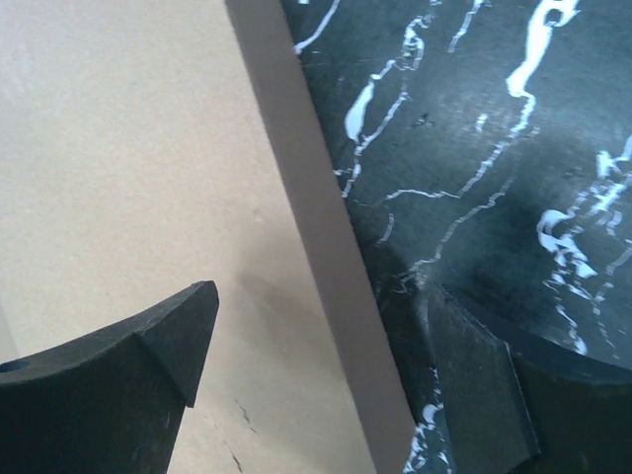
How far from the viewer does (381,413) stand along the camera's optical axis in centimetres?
17.5

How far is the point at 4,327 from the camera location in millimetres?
242

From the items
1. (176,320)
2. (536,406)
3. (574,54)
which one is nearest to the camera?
(536,406)

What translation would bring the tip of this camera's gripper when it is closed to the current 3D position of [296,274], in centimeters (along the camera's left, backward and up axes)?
(0.8, -0.9, 0.6)

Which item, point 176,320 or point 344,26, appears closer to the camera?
point 176,320

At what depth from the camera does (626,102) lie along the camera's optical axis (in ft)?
0.508

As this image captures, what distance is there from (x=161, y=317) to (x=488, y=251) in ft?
0.454

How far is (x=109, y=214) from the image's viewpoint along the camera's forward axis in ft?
0.634

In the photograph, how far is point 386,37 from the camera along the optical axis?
191mm

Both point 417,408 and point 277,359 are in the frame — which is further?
point 417,408

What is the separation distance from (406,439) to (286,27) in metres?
0.203

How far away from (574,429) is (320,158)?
0.159 metres

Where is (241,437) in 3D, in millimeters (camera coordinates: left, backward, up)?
(31, -181, -85)

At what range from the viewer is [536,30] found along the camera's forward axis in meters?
0.165

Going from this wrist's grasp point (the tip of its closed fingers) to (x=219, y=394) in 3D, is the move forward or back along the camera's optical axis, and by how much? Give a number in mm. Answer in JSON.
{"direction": "forward", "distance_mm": 32}

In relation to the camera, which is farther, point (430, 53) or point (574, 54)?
point (430, 53)

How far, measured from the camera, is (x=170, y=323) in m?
0.110

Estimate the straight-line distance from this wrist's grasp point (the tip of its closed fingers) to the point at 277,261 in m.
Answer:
0.021

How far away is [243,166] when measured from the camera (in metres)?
0.160

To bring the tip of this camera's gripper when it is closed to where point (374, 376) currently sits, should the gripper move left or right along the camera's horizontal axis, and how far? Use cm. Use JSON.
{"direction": "right", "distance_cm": 2.4}

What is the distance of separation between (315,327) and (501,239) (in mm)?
90

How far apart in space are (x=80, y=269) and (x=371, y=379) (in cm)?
14.4

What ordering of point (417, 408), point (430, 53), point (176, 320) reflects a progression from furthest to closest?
1. point (417, 408)
2. point (430, 53)
3. point (176, 320)

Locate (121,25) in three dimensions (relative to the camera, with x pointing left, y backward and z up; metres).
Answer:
(0.077, -0.175, 0.084)

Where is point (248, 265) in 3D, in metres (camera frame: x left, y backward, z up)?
(0.025, -0.165, -0.011)

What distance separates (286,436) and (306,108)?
142mm

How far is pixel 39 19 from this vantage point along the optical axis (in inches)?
7.64
